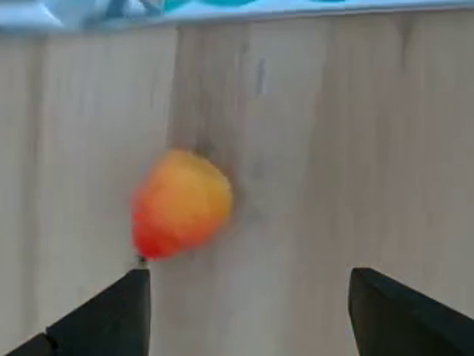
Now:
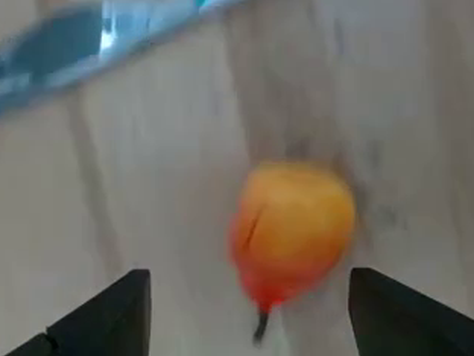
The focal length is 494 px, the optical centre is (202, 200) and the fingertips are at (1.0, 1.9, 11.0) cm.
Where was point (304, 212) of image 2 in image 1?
[196, 195]
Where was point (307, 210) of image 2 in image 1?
[198, 195]
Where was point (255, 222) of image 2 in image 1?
[156, 193]
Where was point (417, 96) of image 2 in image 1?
[300, 132]
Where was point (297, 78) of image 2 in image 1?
[220, 93]
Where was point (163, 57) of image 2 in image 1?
[123, 42]
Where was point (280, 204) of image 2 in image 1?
[180, 185]
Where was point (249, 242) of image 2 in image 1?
[148, 207]
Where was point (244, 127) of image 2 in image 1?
[169, 117]
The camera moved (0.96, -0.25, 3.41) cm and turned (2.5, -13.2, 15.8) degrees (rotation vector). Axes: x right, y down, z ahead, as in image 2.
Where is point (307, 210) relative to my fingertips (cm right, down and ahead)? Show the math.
Same point in image 1: (198, 195)
Lens distortion: small, but the point shifts too little to triangulate reliably
Depth ≈ 10.6 cm
Right of the camera = (x − centre x) × depth / focal length = (307 − 202) × 10.6 / 494 = 2.3 cm
Down from the camera = (y − centre y) × depth / focal length = (210 − 200) × 10.6 / 494 = 0.2 cm
Offset = (right, down, depth) − fingertips = (2.3, 0.2, 10.6) − (1.0, 1.9, 11.0) = (1.3, -1.7, -0.4) cm
Between the fingers? maybe
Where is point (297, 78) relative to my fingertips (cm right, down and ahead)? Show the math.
Same point in image 1: (220, 93)
Lens distortion: small
Without the rotation = (220, 93) rotated by (-2.5, 13.2, -15.8) degrees = (307, 96)
Shift in y = 96 − 78 = 18 px
Pixels from centre = 96 − 200 = -104 px
Depth = (focal length × move down − pixels from centre × move ahead) / shift = (494 × (-0.25) − (-104) × 3.41) / 18 = (-123.5 − (-354.64)) / 18 = 231.14 / 18 = 12.8 cm
Right of the camera = (x − centre x) × depth / focal length = (297 − 202) × 12.8 / 494 = 2.5 cm
Down from the camera = (y − centre y) × depth / focal length = (78 − 200) × 12.8 / 494 = -3.2 cm
Offset = (right, down, depth) − fingertips = (2.5, -3.2, 12.8) − (1.0, 1.9, 11.0) = (1.5, -5.1, 1.8) cm
Between the fingers? no
